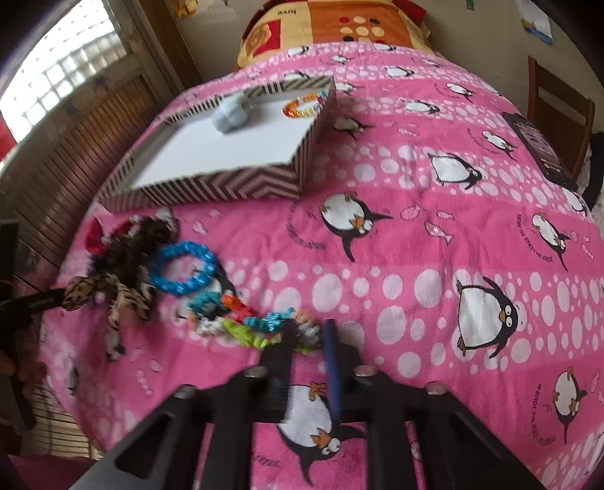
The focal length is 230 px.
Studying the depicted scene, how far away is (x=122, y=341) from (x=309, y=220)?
7.65 inches

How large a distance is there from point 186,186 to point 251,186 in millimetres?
68

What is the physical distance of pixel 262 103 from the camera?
299 millimetres

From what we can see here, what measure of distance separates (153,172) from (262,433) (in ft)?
1.205

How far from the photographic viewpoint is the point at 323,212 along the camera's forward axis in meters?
0.169

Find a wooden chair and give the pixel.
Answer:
(559, 102)

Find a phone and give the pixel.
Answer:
(540,151)

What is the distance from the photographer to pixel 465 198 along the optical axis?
5.90 inches

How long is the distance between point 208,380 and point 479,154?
1.024 feet

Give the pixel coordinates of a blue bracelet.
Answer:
(181,271)

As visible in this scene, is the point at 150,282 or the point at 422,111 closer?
the point at 150,282

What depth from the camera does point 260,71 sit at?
38.1 centimetres

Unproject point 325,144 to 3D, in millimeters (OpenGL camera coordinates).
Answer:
(21, 125, -211)

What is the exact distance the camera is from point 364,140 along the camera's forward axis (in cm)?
20.5

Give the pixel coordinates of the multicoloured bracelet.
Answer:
[245,320]

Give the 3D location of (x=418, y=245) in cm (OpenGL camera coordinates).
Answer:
(7.5, 1.4, -14.0)

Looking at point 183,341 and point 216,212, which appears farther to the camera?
point 216,212

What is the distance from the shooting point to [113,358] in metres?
0.146

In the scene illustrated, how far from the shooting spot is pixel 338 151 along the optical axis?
0.202 metres

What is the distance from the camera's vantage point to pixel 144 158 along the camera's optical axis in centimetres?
30.7

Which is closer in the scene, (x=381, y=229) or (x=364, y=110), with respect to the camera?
(x=381, y=229)
